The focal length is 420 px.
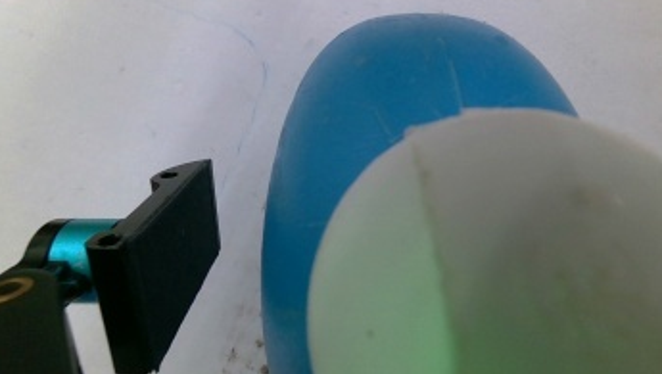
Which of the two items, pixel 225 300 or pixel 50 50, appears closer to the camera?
pixel 225 300

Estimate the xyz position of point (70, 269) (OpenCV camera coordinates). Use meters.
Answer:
(-0.051, 0.016, 0.082)

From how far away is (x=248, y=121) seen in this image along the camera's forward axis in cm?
22.8

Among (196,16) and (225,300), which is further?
(196,16)

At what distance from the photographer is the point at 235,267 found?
8.60 inches

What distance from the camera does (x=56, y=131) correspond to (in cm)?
23.2

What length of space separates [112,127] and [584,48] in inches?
10.44

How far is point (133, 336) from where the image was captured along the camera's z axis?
8.0 centimetres

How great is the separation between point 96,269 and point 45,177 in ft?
0.630

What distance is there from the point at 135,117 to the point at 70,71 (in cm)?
4.8

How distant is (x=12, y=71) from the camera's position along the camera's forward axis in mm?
238

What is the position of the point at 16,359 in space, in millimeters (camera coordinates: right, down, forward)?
(-41, 23, 55)

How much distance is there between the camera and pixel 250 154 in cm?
22.6

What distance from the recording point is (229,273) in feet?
0.716

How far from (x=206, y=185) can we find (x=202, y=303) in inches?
4.36

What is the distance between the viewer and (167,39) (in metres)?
0.237
